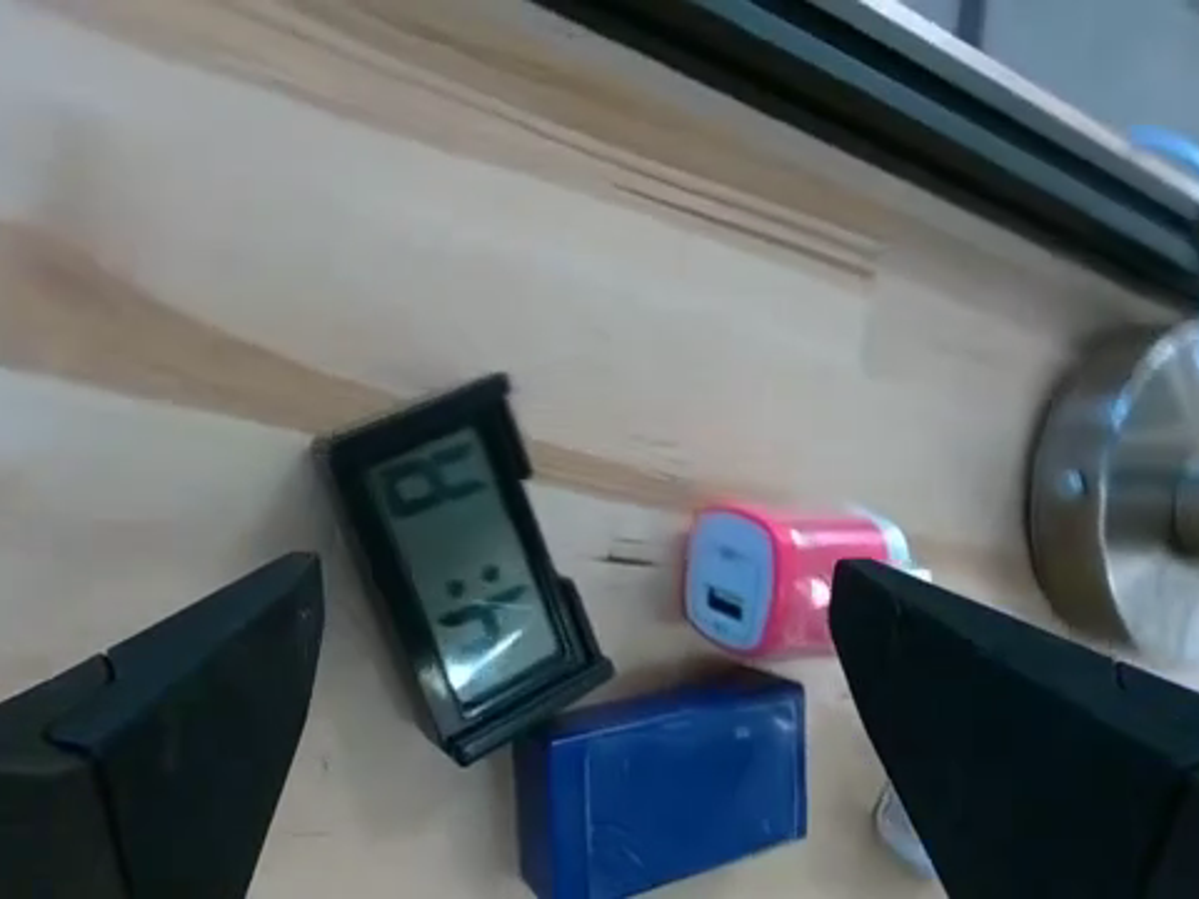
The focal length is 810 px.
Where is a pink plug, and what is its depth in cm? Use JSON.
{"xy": [770, 573], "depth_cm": 15.4}
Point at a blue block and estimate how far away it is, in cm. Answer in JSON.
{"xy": [663, 785], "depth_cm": 15.6}
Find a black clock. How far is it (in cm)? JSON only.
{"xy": [460, 563], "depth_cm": 14.5}
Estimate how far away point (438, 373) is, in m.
0.157
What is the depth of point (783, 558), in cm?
15.4
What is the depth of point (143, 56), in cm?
13.6
